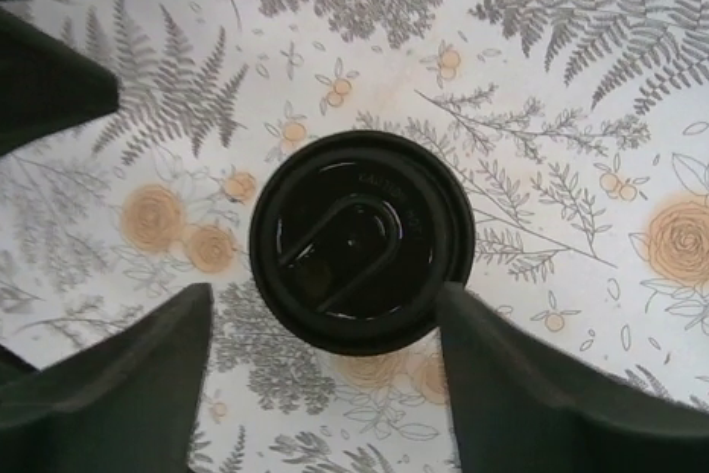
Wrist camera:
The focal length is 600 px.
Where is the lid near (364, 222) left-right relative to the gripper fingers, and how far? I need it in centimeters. 1.4 right
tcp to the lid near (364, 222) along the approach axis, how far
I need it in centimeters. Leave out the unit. 6.3
